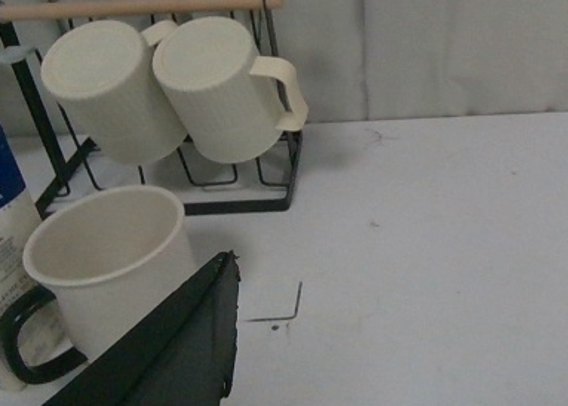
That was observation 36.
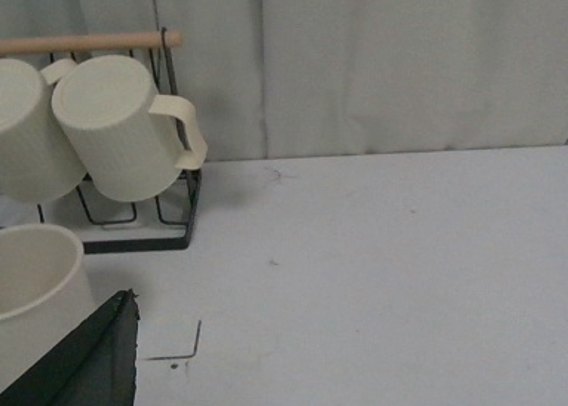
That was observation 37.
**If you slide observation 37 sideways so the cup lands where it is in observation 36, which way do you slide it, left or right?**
right

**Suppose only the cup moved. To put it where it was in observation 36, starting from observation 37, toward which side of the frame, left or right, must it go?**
right

